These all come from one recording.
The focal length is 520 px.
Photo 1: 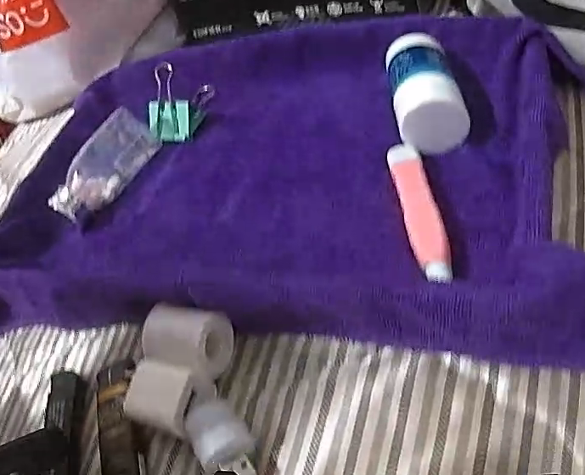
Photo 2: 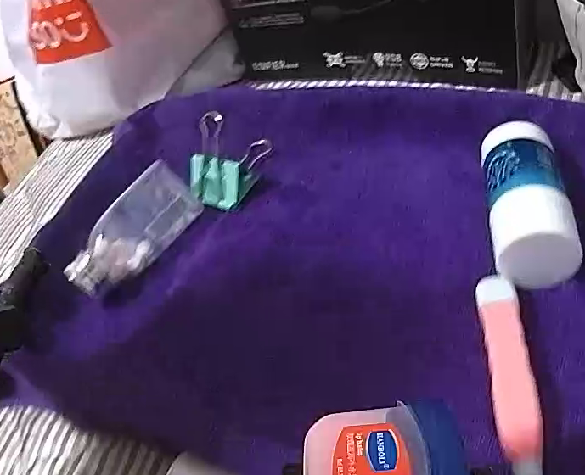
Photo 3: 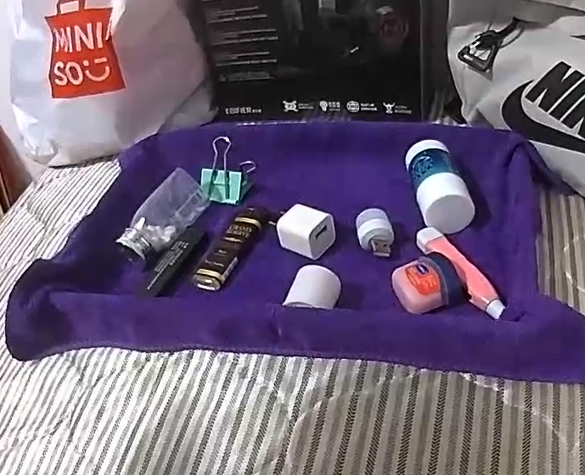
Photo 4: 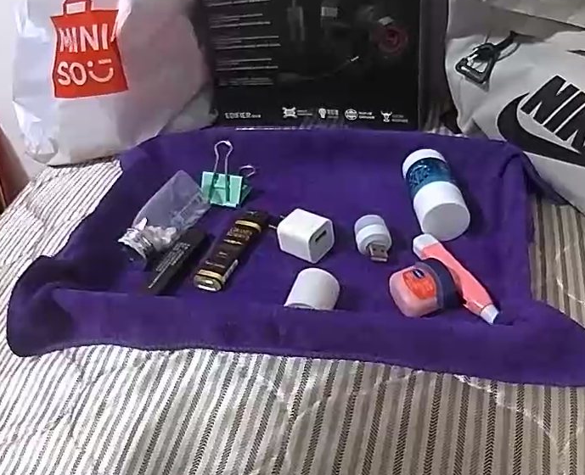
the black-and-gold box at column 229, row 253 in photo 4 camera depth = 0.379m
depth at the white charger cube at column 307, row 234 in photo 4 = 0.357m
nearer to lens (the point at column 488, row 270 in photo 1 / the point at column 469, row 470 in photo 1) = The point at column 469, row 470 in photo 1
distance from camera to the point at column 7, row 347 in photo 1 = 0.301m
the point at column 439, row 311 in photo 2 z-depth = 0.209m
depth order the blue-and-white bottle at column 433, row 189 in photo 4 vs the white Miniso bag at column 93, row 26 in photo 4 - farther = The white Miniso bag
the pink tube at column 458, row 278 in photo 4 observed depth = 0.319m
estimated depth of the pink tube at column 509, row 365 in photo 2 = 0.172m
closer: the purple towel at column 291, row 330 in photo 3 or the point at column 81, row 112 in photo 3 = The purple towel at column 291, row 330 in photo 3
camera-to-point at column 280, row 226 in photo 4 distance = 0.369m
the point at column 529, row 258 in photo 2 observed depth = 0.189m
